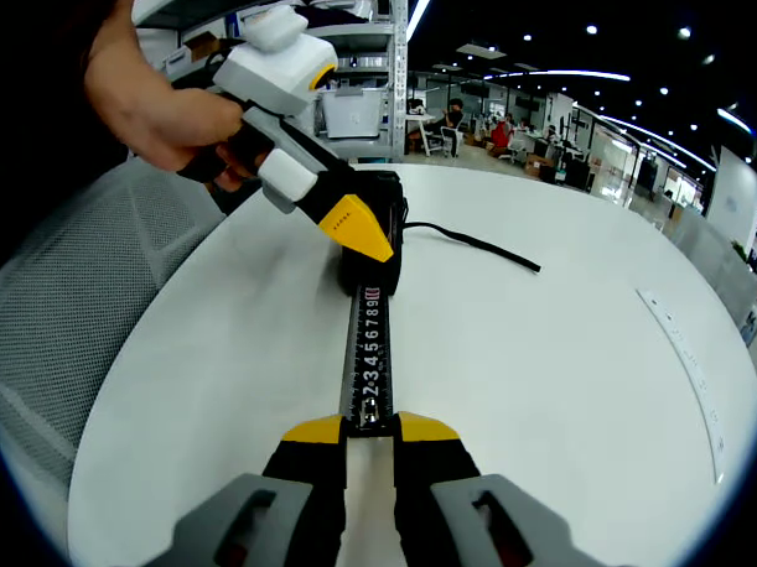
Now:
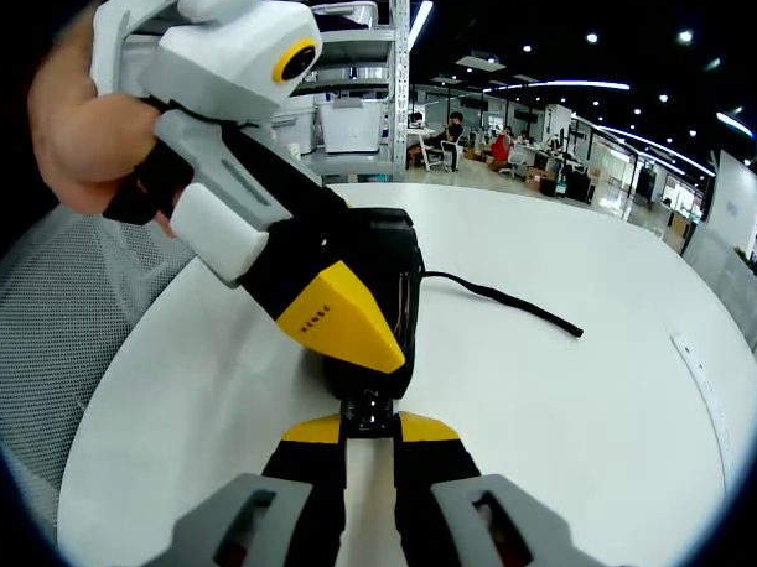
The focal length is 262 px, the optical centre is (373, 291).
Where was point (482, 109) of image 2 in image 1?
[483, 96]
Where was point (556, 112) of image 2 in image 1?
[557, 100]
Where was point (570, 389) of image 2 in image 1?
[528, 305]
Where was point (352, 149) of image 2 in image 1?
[353, 134]
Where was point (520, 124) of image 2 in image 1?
[521, 111]
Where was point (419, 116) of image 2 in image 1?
[419, 103]
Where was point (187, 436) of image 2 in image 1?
[229, 334]
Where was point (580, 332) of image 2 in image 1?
[538, 267]
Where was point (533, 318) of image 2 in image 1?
[499, 259]
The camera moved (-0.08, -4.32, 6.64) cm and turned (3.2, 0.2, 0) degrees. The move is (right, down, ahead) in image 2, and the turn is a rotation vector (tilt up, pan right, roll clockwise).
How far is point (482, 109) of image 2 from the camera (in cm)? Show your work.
Match in image 1: (483, 96)
Lens distortion: too large to triangulate
Depth ≈ 442.1 cm
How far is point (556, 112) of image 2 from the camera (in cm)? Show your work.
Match in image 1: (557, 100)
Lens distortion: too large to triangulate
Depth ≈ 360.1 cm
